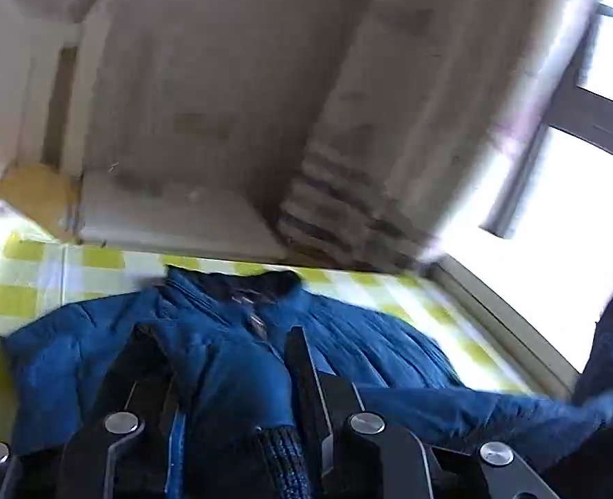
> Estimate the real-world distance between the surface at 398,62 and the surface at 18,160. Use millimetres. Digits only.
1081
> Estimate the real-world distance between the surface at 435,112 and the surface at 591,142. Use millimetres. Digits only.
480
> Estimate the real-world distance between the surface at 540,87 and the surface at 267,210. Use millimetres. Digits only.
941
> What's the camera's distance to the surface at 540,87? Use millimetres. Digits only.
712
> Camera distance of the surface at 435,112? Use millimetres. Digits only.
902
